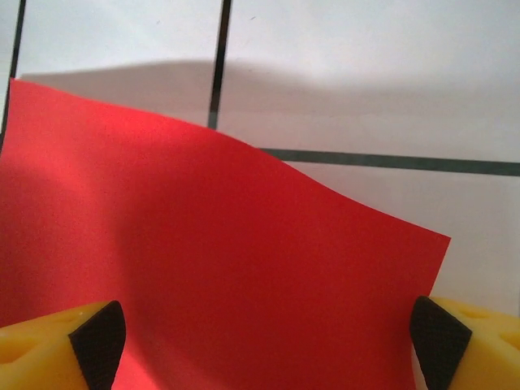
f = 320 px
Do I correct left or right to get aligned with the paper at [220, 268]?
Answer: left
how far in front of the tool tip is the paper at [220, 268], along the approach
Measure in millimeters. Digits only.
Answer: 20
